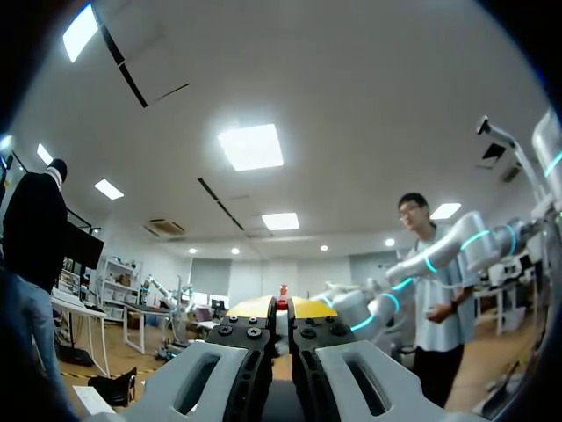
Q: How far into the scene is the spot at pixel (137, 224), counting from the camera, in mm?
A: 3539
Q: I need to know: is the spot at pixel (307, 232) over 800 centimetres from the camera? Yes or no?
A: No
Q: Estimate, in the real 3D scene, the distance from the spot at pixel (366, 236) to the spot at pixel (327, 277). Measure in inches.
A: 67.6
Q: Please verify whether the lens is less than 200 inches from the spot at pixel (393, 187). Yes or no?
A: Yes
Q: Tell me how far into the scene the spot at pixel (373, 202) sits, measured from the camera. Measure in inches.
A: 114.0
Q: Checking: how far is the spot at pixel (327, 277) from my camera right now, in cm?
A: 493.0
